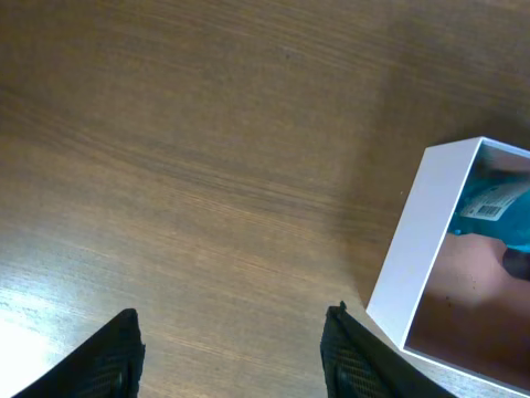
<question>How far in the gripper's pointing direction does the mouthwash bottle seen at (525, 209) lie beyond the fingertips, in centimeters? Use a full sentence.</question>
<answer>Only counting the approach direction, the mouthwash bottle seen at (525, 209) is forward of the fingertip plane by 16.7 cm.</answer>
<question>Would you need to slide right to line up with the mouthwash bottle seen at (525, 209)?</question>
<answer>yes</answer>
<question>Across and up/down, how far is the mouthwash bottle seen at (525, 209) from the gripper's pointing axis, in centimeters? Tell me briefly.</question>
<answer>Move the gripper 21.9 cm right and 5.2 cm down.</answer>
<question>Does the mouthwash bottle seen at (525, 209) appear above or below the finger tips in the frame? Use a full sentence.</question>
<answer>The mouthwash bottle seen at (525, 209) appears above the finger tips in the frame.</answer>
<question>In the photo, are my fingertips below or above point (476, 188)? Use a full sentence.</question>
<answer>The fingertips appear below point (476, 188) in the photo.</answer>
